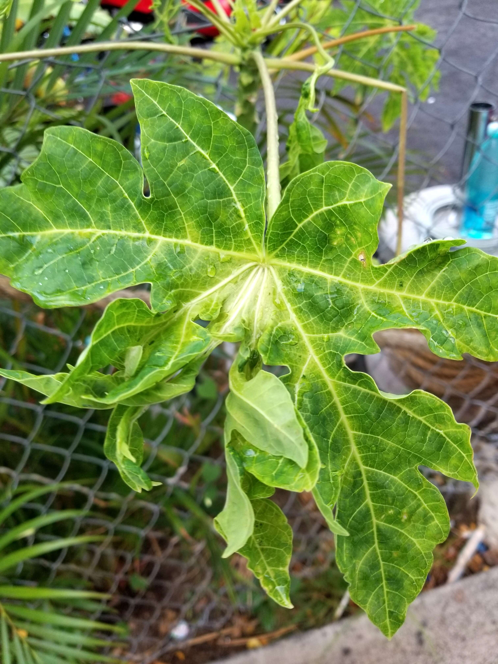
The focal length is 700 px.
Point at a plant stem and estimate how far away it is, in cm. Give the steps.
Position in the image: (269, 135)
Opposite edges: (259, 50), (271, 218)
Size in the image = sqrt((271 - 259)^2 + (218 - 50)^2) = 168 px
True size ≈ 10.8 cm
Distance = focal length * true size / size in the image = 700 * 10.8 / 168 = 45.0 cm
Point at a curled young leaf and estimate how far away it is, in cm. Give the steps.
Position in the image: (234, 506)
Opposite edges: (225, 440), (234, 552)
Size in the image = sqrt((234 - 225)^2 + (552 - 440)^2) = 112 px
True size ≈ 6.0 cm
Distance = focal length * true size / size in the image = 700 * 6.0 / 112 = 37.5 cm
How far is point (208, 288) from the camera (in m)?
0.429
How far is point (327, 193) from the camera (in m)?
0.407
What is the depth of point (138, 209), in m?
0.412
